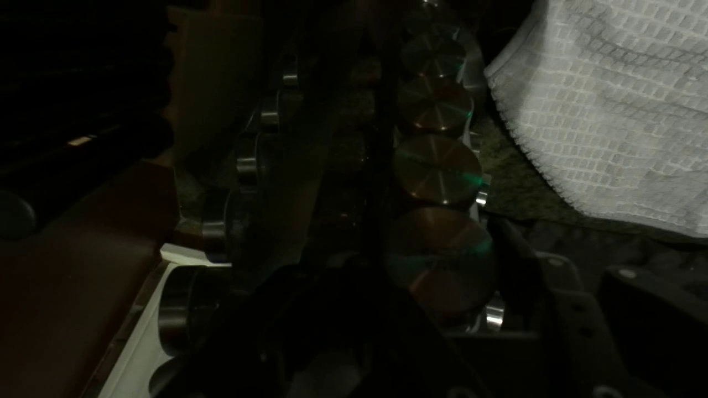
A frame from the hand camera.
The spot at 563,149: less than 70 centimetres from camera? yep
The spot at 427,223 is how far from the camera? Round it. roughly 14 centimetres
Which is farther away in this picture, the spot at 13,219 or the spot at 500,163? the spot at 500,163
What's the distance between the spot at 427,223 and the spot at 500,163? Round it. roughly 38 centimetres
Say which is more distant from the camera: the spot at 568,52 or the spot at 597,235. the spot at 597,235
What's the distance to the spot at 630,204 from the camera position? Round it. roughly 50 centimetres
